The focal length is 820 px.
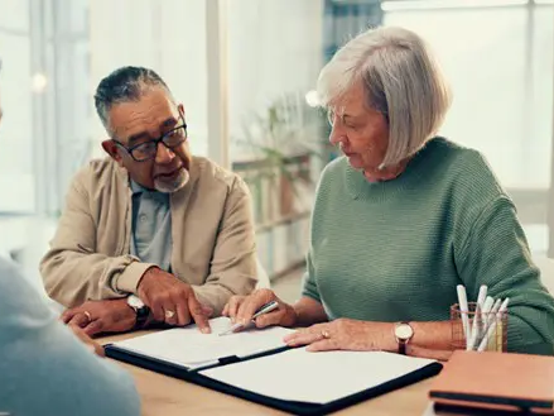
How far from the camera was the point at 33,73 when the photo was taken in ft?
13.7

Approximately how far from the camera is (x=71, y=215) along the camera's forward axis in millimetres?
2119

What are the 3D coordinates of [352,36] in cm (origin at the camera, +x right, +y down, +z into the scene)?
(18, -41, 197)

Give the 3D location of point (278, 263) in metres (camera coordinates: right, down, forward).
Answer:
(0.01, 0.27, 3.94)

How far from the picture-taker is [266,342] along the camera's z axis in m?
1.53

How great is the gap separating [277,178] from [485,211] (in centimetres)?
231

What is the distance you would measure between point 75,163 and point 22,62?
1.90ft

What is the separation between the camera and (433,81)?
176 cm

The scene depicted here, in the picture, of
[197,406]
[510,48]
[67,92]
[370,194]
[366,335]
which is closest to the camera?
[197,406]

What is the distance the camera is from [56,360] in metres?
0.97

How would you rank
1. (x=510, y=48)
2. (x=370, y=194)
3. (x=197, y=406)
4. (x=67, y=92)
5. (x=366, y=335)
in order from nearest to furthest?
(x=197, y=406)
(x=366, y=335)
(x=370, y=194)
(x=510, y=48)
(x=67, y=92)

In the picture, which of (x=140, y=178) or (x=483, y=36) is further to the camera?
(x=483, y=36)

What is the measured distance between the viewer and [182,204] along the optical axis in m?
2.13

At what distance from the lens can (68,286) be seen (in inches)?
76.9

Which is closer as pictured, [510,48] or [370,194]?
[370,194]

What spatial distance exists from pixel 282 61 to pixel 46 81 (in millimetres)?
1234

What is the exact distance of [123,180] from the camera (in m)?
2.18

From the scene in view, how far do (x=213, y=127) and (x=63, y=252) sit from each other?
1.87m

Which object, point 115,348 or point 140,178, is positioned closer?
point 115,348

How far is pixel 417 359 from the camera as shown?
4.60 ft

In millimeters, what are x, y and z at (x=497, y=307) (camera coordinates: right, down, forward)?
(370, 167, 1395)

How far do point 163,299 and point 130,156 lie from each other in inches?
19.6

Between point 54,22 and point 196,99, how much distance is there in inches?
35.0
